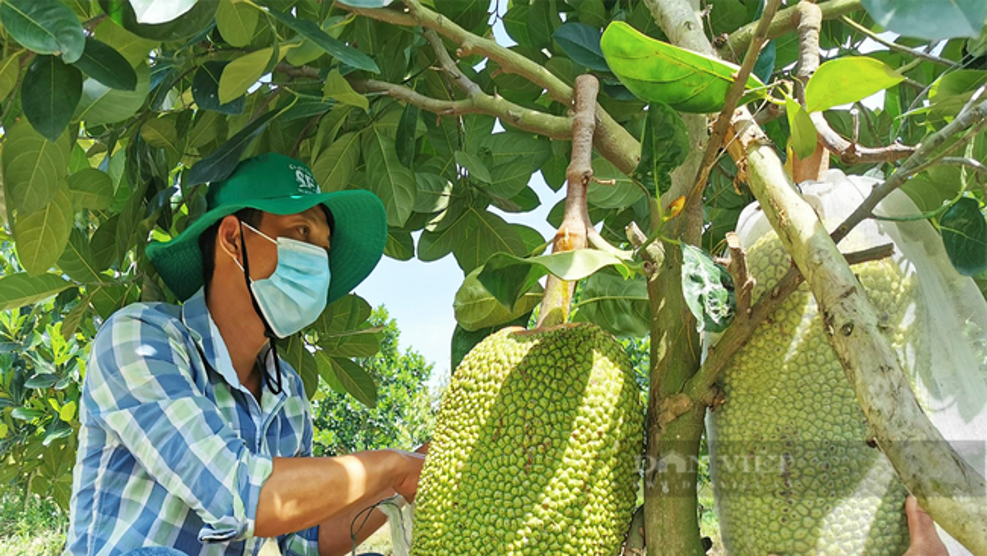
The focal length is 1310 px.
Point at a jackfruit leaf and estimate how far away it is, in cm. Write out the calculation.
Position in the image: (670, 72)
Edges: (600, 46), (761, 96)
Size in the image = sqrt((761 - 600)^2 + (96 - 46)^2) = 169 px
Physical size ≈ 15.2 cm
Depth = focal length * physical size / size in the image = 1310 * 15.2 / 169 = 117.8 cm
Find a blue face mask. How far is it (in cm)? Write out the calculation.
Position in the image: (292, 286)
Edges: (286, 336), (298, 242)
Size in the image = sqrt((298 - 286)^2 + (336 - 242)^2) = 95 px
Physical size ≈ 13.0 cm
Depth = focal length * physical size / size in the image = 1310 * 13.0 / 95 = 179.3 cm
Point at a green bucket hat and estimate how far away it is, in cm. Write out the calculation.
Position in the image: (281, 198)
Edges: (148, 246), (384, 216)
Size in the image = sqrt((384 - 148)^2 + (246 - 216)^2) = 238 px
Physical size ≈ 33.2 cm
Depth = focal length * physical size / size in the image = 1310 * 33.2 / 238 = 182.7 cm
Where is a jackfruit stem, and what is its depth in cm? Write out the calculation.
Position in the image: (574, 202)
Edges: (553, 324), (589, 75)
Size in the image = sqrt((589 - 553)^2 + (324 - 75)^2) = 252 px
Physical size ≈ 26.3 cm
Depth = focal length * physical size / size in the image = 1310 * 26.3 / 252 = 136.7 cm
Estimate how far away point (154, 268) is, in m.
1.880
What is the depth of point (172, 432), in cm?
149.8
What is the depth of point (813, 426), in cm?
123.4
